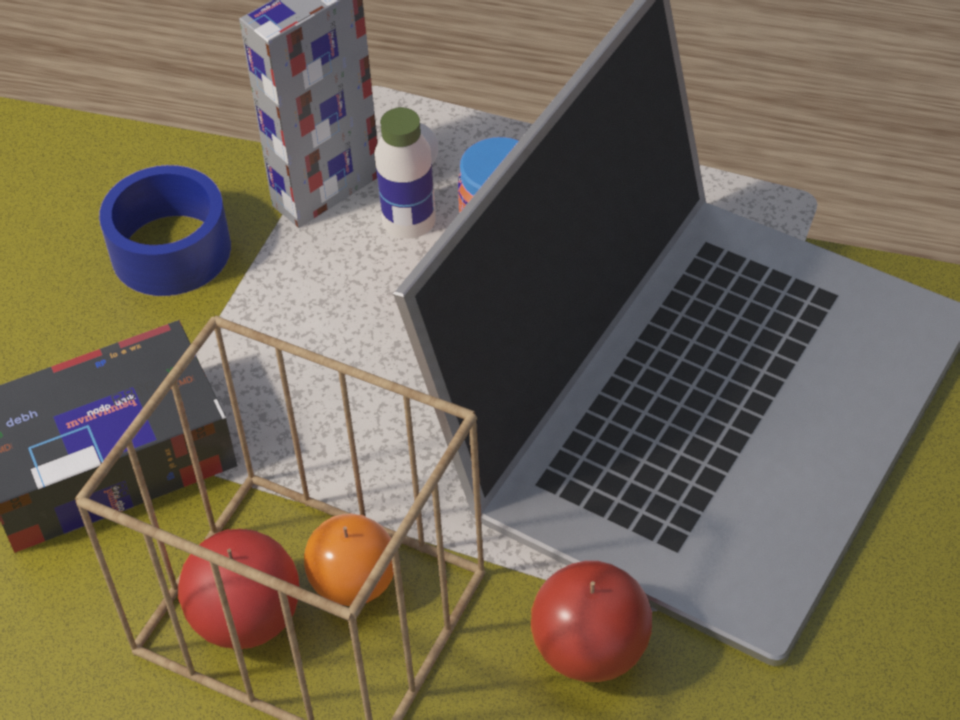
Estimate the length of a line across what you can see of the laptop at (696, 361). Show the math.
Real span: about 35.1 cm
Edges: (483, 185), (872, 506)
Span in pixels = sqrt((872 - 483)^2 + (506 - 185)^2) = 504 px
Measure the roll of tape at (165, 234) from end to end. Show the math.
Real span: about 10.5 cm
Edges: (151, 167), (178, 294)
Span in pixels = sqrt((178 - 151)^2 + (294 - 167)^2) = 130 px
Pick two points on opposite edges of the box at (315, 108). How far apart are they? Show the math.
Real span: about 9.2 cm
Edges: (257, 119), (372, 98)
Span in pixels = sqrt((372 - 257)^2 + (119 - 98)^2) = 117 px
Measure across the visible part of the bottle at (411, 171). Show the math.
Real span: about 4.1 cm
Edges: (377, 175), (431, 170)
Span in pixels = sqrt((431 - 377)^2 + (175 - 170)^2) = 54 px
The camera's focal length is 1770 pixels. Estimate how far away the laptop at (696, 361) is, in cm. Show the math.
Depth = focal length * real span / span in pixels = 1770 * 35.1 / 504 = 123.3 cm
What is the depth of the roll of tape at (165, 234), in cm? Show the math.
Depth = focal length * real span / span in pixels = 1770 * 10.5 / 130 = 143.0 cm
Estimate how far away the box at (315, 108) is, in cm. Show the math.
Depth = focal length * real span / span in pixels = 1770 * 9.2 / 117 = 139.2 cm
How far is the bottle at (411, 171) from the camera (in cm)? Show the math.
Depth = focal length * real span / span in pixels = 1770 * 4.1 / 54 = 134.4 cm
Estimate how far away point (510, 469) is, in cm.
123.5
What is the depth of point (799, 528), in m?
1.201
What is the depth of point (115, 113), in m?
2.497
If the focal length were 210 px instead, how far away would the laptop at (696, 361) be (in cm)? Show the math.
Depth = focal length * real span / span in pixels = 210 * 35.1 / 504 = 14.6 cm
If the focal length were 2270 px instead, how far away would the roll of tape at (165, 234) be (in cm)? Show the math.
Depth = focal length * real span / span in pixels = 2270 * 10.5 / 130 = 183.3 cm
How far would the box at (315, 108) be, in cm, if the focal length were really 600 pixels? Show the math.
Depth = focal length * real span / span in pixels = 600 * 9.2 / 117 = 47.2 cm
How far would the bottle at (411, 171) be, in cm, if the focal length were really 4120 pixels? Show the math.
Depth = focal length * real span / span in pixels = 4120 * 4.1 / 54 = 312.8 cm
